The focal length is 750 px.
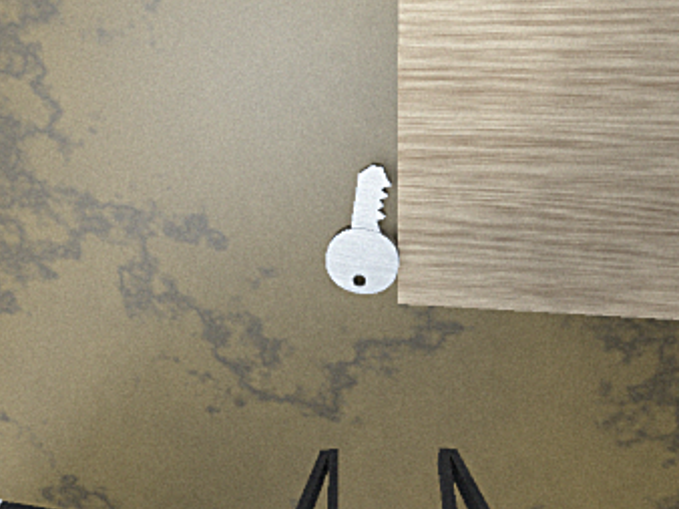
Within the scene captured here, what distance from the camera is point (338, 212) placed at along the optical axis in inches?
8.19

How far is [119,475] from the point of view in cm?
27.1

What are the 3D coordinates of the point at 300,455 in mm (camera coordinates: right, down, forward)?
(-13, 67, 253)

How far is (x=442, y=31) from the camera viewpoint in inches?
7.09

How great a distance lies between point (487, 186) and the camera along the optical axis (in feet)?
0.646

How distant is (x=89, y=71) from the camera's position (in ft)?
0.657

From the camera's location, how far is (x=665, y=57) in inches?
6.88

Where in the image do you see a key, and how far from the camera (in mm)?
(364, 240), 206 mm

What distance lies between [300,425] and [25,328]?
9.5cm

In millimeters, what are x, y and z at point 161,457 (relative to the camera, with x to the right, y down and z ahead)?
(-62, 71, 264)

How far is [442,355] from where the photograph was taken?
225mm

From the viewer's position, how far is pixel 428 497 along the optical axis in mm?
252
